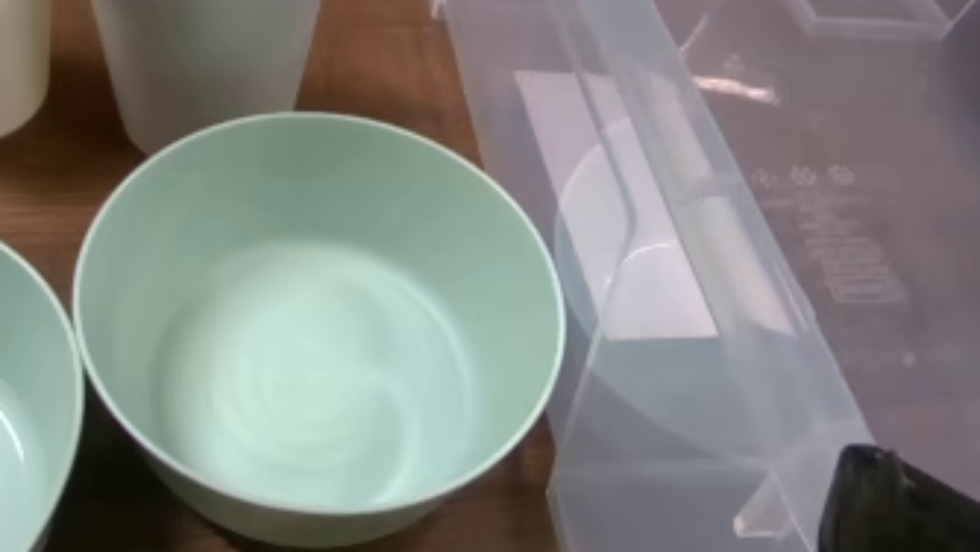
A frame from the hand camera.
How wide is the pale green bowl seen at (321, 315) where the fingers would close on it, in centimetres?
11.4 centimetres.
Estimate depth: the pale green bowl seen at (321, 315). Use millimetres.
280 millimetres.
